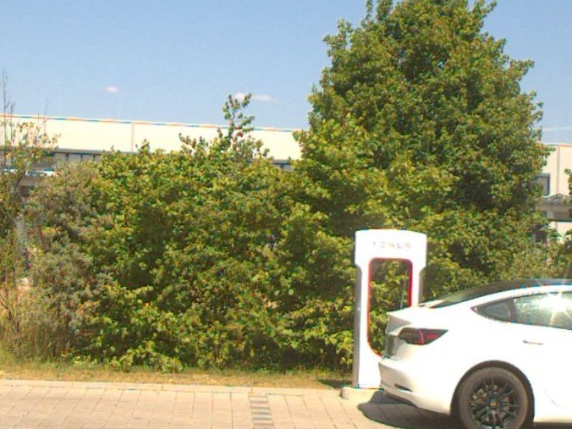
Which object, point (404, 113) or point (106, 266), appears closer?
point (106, 266)

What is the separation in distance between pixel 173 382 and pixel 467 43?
7576mm

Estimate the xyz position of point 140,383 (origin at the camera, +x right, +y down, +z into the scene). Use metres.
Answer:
(-1.63, 1.80, 15.26)

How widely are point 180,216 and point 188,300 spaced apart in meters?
1.44

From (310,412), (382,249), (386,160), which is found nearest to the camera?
(310,412)

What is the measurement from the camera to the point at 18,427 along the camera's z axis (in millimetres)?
11961

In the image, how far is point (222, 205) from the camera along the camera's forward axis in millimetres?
17526

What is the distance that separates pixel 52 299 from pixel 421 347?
599 centimetres

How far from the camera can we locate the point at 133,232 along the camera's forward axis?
17.1m

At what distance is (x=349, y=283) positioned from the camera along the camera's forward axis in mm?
17772

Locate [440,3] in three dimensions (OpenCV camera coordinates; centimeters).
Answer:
(238, -310, 2114)

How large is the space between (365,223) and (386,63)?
10.9ft

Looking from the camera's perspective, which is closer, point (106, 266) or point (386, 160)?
point (106, 266)

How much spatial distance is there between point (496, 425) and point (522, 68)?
9.67 metres

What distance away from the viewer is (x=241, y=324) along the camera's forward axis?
56.7 feet

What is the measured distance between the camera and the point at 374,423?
13282 millimetres

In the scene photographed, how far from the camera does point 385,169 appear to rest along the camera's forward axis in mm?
19925

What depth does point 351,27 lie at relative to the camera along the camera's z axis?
70.5ft

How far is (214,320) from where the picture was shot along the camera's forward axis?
18263 mm

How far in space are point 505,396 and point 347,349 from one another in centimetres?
534

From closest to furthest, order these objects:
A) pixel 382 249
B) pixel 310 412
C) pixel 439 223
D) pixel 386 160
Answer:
pixel 310 412 < pixel 382 249 < pixel 439 223 < pixel 386 160

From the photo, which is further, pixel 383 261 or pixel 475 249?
pixel 475 249

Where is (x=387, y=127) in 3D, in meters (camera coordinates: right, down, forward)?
(1.48, -1.20, 19.90)
